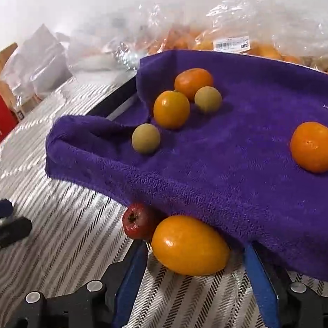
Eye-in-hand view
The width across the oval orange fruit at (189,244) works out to 4.1 cm.
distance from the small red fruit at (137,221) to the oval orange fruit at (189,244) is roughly 3.8 cm
